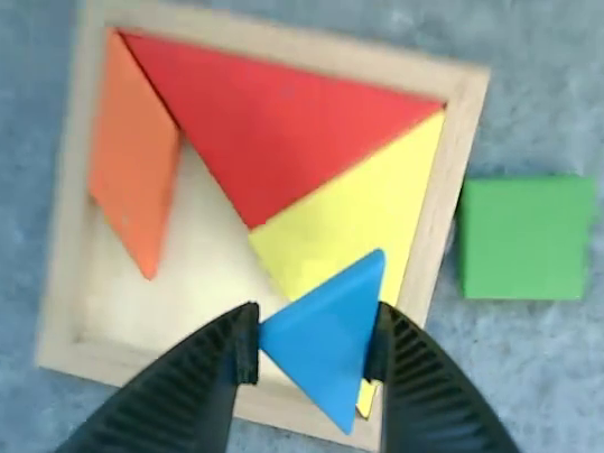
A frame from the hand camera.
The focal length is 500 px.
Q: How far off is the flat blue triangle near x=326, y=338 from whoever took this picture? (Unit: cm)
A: approx. 11 centimetres
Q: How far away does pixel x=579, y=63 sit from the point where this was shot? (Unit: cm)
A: approx. 15 centimetres
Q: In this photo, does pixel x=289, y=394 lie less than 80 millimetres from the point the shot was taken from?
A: no
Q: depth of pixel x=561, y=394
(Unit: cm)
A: approx. 17 centimetres
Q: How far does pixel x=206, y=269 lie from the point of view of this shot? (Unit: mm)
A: approx. 167 millimetres
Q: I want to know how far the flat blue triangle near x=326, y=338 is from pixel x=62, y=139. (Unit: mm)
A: approx. 112 millimetres
